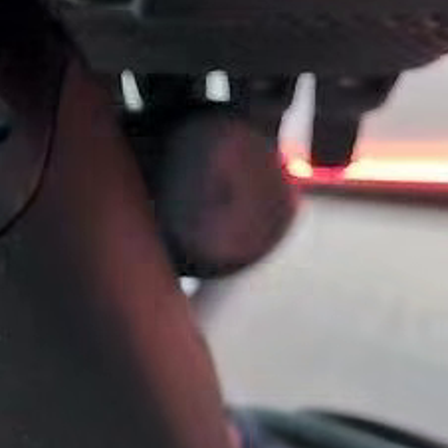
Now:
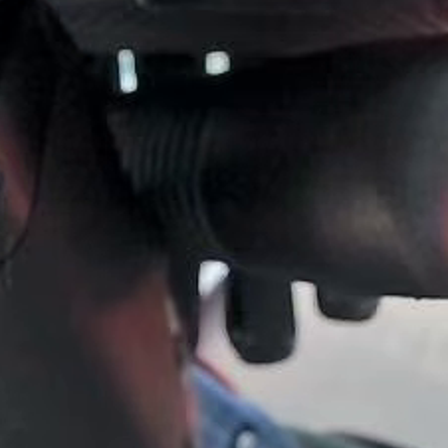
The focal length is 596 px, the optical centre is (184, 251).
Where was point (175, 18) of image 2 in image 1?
on the gripper
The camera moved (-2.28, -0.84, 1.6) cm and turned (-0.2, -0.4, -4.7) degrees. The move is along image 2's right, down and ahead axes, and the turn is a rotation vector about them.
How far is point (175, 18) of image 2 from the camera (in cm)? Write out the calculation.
In image 1: it moves with the camera, so can't triangulate
Estimated depth ≈ 6.7 cm
